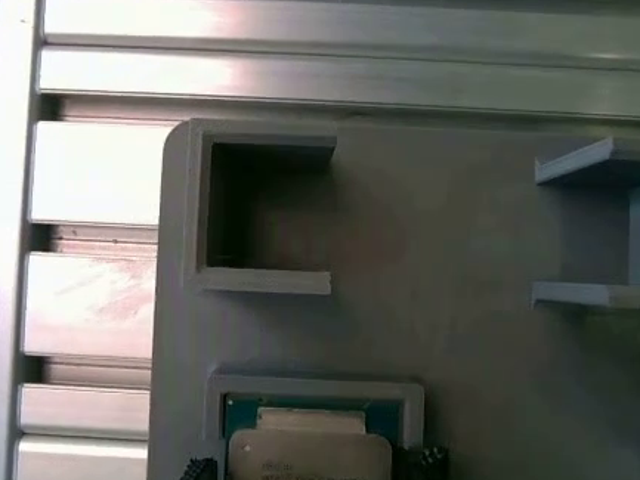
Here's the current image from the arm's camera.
The point at (x=427, y=455) or the point at (x=513, y=108): which one is farther away from the camera? Answer in JSON. Answer: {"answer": "point at (x=513, y=108)"}
Check whether the distance from the camera to the point at (x=126, y=2) is below 0.3m. Answer in JSON. Answer: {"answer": true}
How far from the point at (x=126, y=2) is the point at (x=427, y=455) (m)? Answer in JSON. Answer: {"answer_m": 0.157}
Camera-to-point at (x=495, y=203) range (m)? Answer in JSON. Answer: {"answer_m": 0.172}
